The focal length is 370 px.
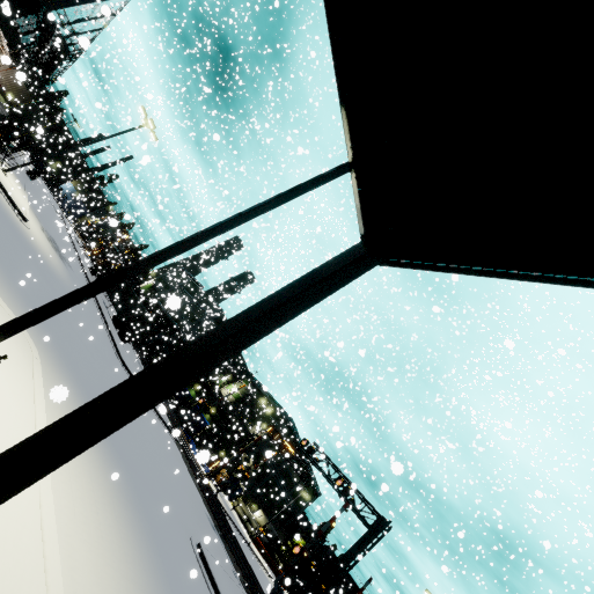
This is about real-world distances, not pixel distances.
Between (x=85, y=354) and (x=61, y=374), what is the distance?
227 inches

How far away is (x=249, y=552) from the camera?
4275 cm

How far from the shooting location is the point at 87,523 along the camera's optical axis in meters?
7.60

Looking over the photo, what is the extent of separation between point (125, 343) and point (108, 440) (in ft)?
102

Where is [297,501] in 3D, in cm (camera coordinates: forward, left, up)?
(7339, 6, -3986)

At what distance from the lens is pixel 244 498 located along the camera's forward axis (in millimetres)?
63553

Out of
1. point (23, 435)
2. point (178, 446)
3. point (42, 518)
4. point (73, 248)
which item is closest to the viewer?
point (42, 518)

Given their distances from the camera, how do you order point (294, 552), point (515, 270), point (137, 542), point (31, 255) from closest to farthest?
point (515, 270) → point (137, 542) → point (31, 255) → point (294, 552)

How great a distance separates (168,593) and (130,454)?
584cm

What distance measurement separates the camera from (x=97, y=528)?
26.1 feet

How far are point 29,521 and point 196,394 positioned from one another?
197ft

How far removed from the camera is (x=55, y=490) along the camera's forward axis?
7073 millimetres

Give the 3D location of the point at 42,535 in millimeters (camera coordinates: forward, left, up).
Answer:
(5268, 3581, -3342)

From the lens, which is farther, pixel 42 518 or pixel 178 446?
pixel 178 446

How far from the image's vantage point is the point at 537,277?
3.73m

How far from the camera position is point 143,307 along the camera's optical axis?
41277mm

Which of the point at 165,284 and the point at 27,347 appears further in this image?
the point at 165,284

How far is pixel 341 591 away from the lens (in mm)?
14201

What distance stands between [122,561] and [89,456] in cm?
287

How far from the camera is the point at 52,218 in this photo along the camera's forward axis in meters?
45.7

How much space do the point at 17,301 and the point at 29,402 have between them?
579 cm

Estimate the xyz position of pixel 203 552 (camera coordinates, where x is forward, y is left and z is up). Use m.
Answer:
(15.79, 3.94, -10.70)

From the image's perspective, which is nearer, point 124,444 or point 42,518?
point 42,518
